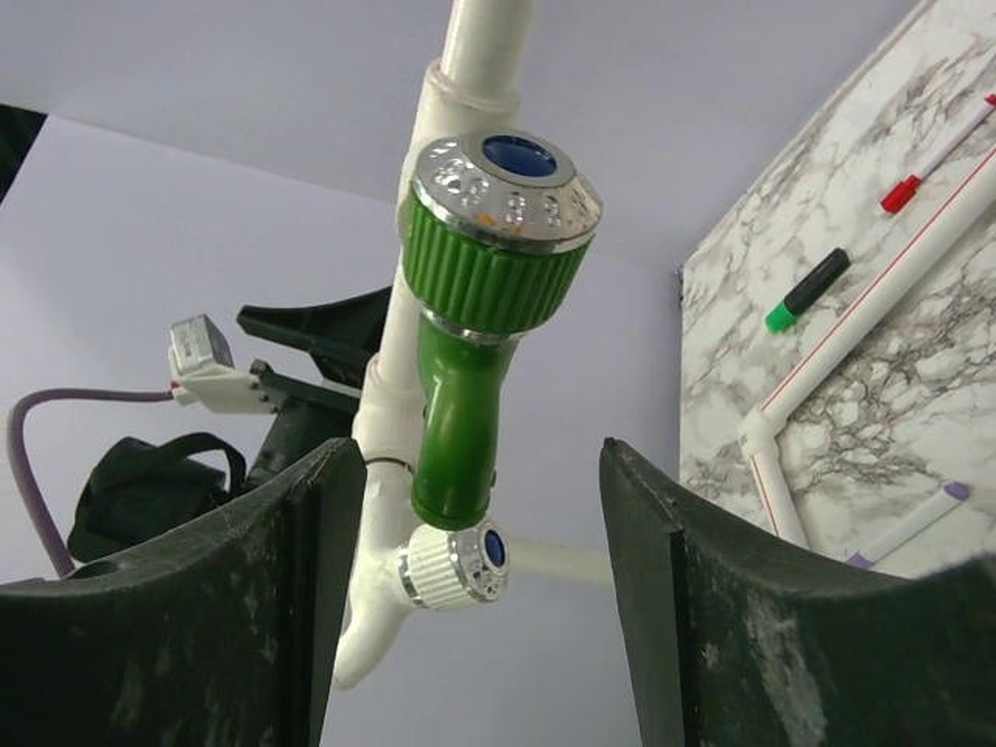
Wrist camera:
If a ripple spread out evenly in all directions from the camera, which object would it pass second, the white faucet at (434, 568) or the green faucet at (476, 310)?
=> The white faucet.
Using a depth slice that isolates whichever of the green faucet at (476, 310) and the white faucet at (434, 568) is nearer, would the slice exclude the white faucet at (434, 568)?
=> Yes.
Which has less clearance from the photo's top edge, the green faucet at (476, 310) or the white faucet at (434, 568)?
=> The green faucet.
